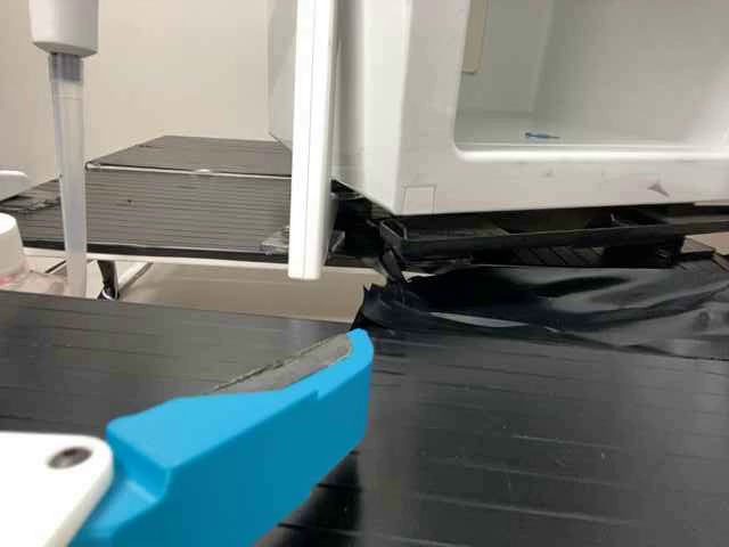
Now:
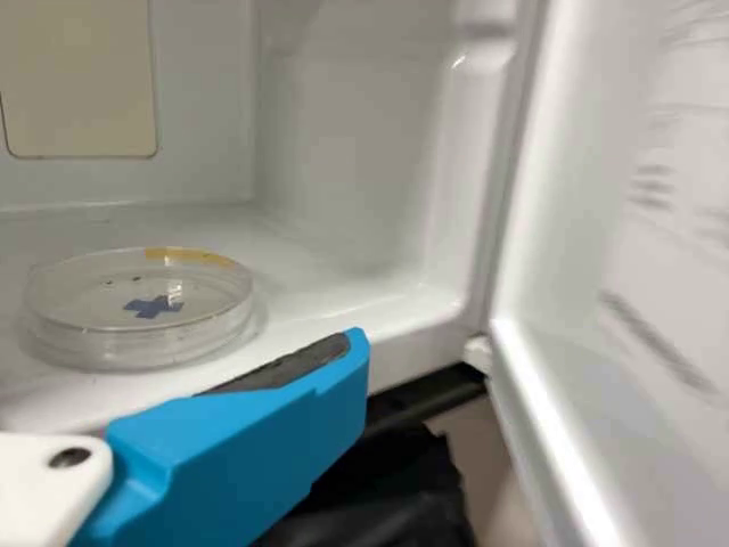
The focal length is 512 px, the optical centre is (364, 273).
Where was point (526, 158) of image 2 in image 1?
out of view
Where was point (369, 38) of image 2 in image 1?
out of view
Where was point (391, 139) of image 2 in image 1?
[693, 31]
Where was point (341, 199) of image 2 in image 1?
[633, 86]
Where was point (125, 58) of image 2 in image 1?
out of view
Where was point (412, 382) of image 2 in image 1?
[701, 204]
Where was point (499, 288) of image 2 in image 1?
out of view
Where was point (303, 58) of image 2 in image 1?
out of view
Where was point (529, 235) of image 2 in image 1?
out of view
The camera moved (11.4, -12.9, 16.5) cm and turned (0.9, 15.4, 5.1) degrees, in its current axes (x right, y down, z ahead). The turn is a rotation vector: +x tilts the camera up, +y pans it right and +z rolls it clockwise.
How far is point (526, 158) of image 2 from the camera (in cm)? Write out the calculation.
Same point in image 1: out of view, so can't triangulate
Estimated depth ≈ 23.7 cm
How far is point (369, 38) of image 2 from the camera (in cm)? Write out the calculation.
Same point in image 1: out of view, so can't triangulate
Estimated depth ≈ 31.6 cm
